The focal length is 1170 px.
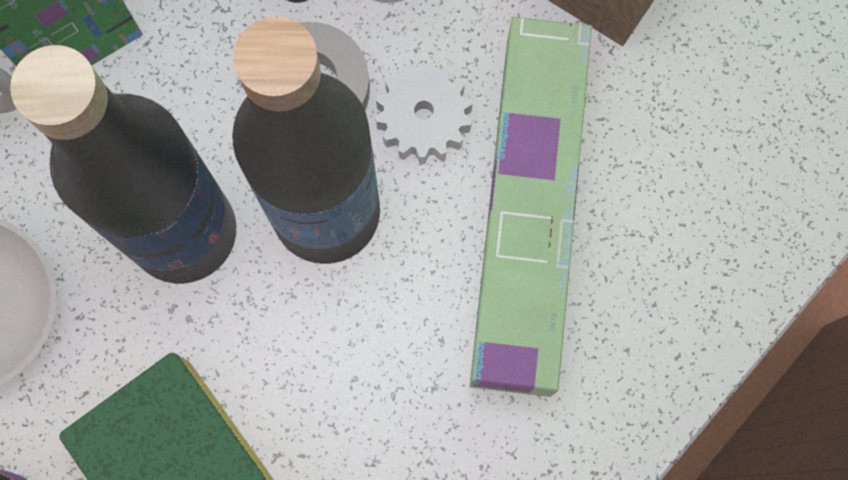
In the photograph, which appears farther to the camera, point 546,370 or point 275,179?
point 546,370

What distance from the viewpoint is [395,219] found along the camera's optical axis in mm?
644

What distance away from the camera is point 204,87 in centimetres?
66.0

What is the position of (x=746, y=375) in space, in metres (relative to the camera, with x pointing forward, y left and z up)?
(0.627, -0.173, -0.073)

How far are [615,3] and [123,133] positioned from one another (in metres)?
0.289

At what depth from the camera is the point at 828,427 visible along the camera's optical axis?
1134 millimetres

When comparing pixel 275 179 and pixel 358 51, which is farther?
pixel 358 51

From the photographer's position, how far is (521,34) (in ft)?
2.056

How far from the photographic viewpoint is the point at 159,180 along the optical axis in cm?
49.2

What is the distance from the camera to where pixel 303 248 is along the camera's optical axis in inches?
23.79

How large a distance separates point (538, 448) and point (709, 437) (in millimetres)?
972

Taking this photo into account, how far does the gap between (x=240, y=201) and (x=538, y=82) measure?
0.575 ft

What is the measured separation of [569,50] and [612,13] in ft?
0.117

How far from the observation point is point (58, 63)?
0.418 metres

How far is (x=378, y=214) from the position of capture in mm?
630

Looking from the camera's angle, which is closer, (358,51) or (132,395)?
(132,395)

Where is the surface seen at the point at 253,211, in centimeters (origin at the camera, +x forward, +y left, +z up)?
(64.5, 9.4, 1.6)

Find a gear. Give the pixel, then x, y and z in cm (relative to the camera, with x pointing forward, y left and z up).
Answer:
(416, 99), at (64.4, 0.4, 7.7)
